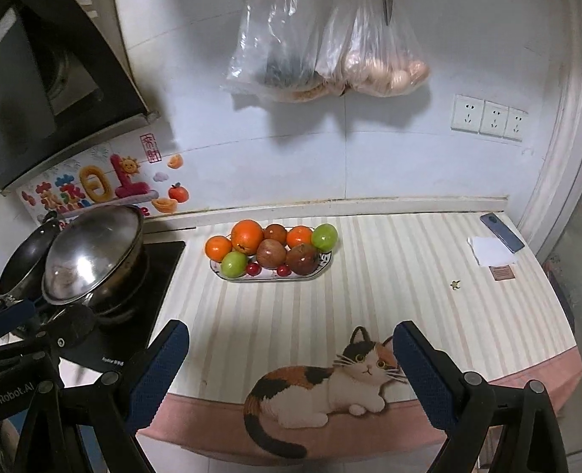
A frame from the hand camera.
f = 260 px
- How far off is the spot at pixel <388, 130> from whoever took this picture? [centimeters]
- 53.8cm
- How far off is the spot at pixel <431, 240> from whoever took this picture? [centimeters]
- 59.4cm
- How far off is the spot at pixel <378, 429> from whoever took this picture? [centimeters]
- 31.3cm
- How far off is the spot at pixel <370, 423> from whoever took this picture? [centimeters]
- 32.2cm
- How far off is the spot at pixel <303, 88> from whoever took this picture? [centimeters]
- 41.4cm
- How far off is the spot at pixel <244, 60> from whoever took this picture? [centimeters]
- 32.3cm
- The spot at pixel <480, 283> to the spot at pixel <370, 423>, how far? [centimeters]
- 39.7cm
